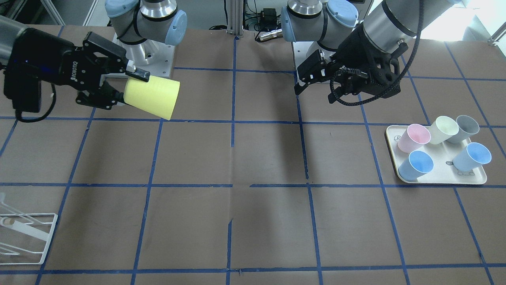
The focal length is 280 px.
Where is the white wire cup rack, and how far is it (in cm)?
(20, 227), 64.7 cm
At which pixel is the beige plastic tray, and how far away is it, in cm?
(416, 158), 87.3 cm
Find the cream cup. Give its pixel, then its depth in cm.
(444, 127), 93.9 cm
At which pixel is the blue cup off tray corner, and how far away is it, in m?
(418, 163), 0.875 m
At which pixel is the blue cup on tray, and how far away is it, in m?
(472, 157), 0.880 m
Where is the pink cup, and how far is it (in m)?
(415, 135), 0.922 m
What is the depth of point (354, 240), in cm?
78.8
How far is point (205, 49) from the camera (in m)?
1.144
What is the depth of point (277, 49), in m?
1.153
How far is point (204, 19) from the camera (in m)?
2.263
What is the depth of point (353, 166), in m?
0.902
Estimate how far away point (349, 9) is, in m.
0.935
